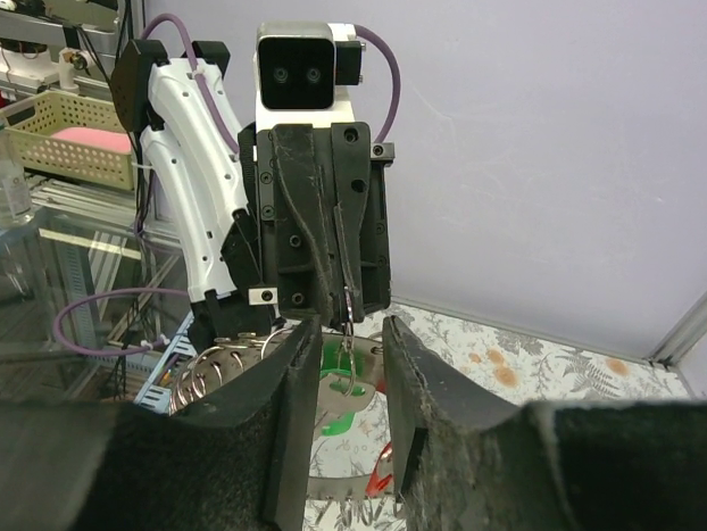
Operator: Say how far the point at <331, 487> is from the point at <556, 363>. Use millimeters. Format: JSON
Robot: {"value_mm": 453}
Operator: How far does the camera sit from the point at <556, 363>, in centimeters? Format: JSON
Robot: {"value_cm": 74.6}
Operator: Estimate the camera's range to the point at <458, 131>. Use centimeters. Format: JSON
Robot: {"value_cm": 66.7}
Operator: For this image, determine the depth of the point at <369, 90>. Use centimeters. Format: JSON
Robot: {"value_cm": 64.7}
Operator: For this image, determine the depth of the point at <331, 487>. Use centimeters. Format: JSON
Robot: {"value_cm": 49.5}
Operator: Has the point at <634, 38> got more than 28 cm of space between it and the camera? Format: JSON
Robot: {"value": true}
